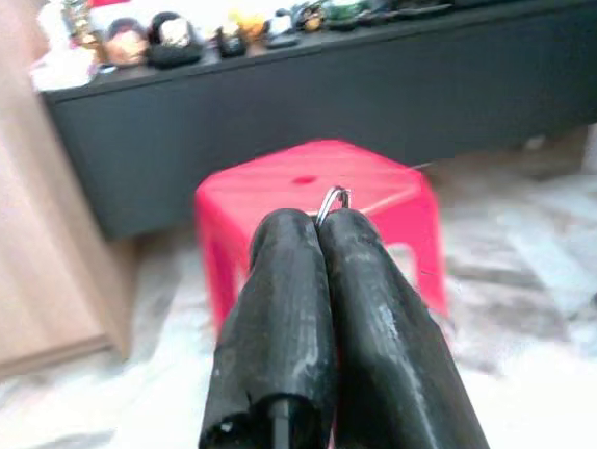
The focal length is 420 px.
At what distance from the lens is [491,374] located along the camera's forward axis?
0.824m

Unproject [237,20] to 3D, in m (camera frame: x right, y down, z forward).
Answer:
(-0.166, -0.554, 1.130)

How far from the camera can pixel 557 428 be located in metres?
0.724

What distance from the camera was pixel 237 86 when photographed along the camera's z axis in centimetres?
90.2

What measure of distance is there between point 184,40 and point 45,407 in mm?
934

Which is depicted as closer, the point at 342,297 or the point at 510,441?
the point at 342,297

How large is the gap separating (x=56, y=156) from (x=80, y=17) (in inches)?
16.84

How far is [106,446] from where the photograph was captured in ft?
2.572

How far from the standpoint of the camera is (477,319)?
93.9cm

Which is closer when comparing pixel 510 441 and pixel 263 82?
pixel 510 441

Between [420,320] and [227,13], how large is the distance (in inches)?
51.57

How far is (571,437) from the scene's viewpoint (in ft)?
2.336

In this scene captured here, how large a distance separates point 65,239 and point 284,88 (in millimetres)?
545

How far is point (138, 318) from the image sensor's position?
1.080 metres

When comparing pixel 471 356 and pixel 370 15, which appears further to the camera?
pixel 370 15

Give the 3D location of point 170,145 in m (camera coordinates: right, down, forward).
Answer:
(-0.284, -0.175, 0.919)

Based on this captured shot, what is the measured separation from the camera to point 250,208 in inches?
21.97
